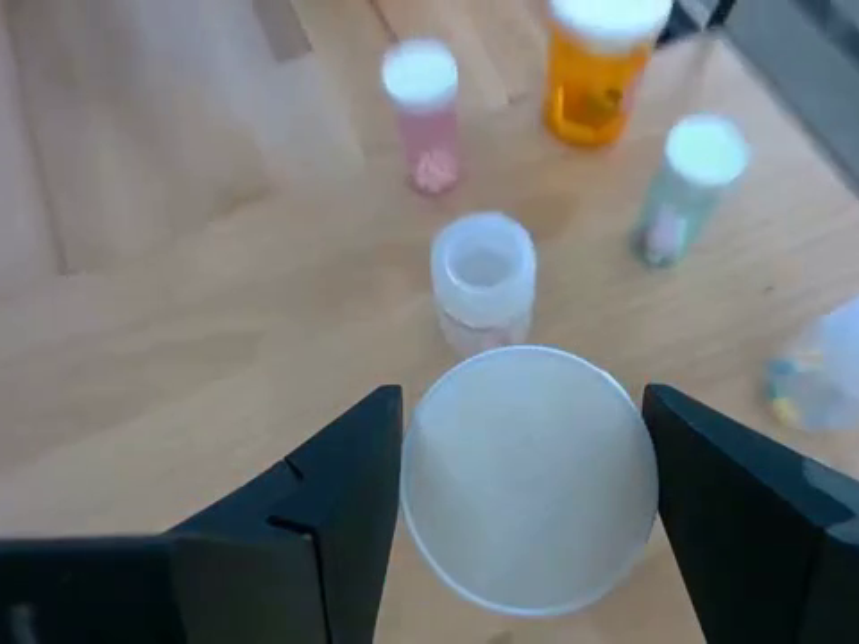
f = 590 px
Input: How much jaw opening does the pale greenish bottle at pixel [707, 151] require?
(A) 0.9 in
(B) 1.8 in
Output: (A)
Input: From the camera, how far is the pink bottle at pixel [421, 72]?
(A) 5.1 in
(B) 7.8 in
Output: (B)
